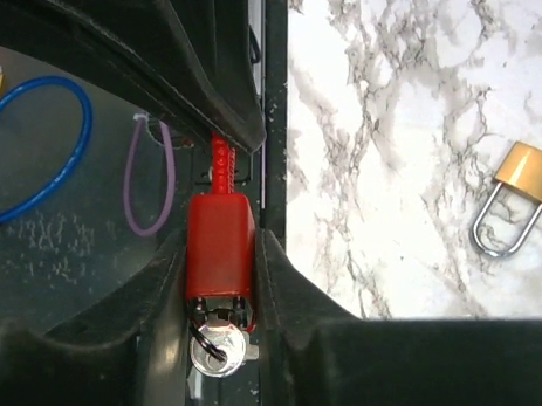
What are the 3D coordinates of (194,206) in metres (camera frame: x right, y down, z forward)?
(-0.021, 0.001, 0.128)

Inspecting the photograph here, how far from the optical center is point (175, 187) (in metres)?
0.545

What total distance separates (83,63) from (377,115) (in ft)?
1.471

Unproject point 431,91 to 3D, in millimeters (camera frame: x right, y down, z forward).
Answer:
(177, -123, 511)

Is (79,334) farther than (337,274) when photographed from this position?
No

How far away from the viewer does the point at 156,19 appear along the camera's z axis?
0.094 meters

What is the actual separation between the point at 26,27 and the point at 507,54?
53.1 centimetres

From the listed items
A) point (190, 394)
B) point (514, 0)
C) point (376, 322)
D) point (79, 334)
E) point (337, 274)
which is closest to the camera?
point (376, 322)

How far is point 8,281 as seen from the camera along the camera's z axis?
565 mm

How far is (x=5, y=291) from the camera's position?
1.846ft

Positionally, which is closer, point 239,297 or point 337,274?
point 239,297

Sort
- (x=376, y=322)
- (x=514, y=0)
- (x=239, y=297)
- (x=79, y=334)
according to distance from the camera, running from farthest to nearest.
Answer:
(x=514, y=0), (x=239, y=297), (x=79, y=334), (x=376, y=322)

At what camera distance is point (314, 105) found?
537 mm

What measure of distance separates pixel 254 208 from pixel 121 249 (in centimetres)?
16.8

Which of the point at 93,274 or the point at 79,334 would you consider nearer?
the point at 79,334

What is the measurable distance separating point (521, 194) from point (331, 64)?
0.248 metres

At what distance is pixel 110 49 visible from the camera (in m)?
0.103

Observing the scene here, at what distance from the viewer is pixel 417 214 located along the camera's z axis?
48.0 cm

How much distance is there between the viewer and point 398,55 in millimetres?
531

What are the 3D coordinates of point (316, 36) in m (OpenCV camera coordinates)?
(0.056, -0.206, 0.561)

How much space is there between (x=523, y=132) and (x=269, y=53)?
30.2 centimetres

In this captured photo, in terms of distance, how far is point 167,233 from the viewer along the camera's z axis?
0.533 metres

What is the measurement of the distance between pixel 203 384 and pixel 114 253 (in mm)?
183
